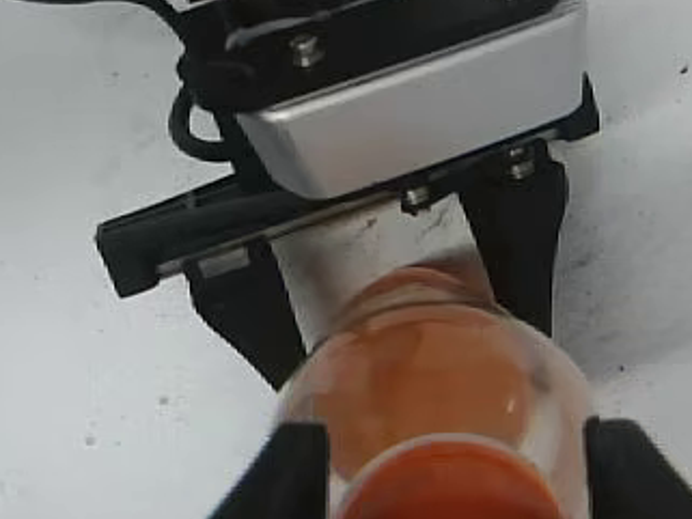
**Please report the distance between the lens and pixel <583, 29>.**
201 millimeters.

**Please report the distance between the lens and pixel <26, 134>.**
359 millimeters.

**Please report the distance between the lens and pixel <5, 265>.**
361 millimeters.

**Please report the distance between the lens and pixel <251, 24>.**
253 millimeters.

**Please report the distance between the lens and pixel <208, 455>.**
356 millimeters.

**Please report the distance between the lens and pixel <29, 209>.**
360 millimeters.

